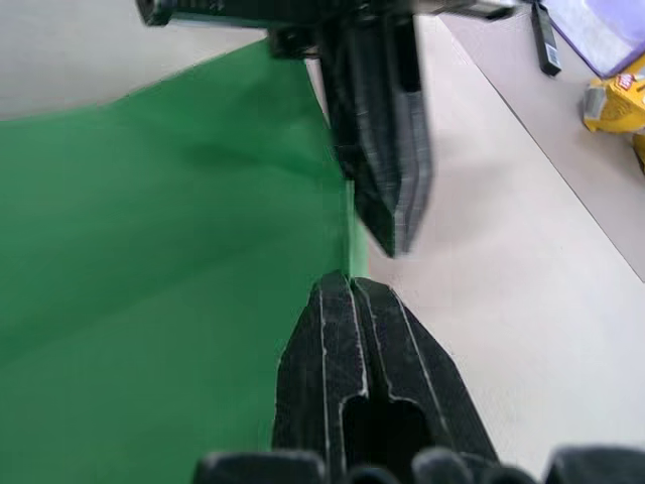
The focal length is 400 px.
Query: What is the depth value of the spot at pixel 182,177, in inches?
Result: 5.4 inches.
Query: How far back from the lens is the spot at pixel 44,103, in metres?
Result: 0.138 metres.
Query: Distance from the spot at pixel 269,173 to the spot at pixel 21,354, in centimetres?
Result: 9.2 centimetres.
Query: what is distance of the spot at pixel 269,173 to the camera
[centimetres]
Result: 14.6 centimetres.
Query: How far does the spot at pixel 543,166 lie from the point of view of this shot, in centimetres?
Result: 25.9 centimetres.
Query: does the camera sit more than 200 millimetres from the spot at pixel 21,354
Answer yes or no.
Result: No.
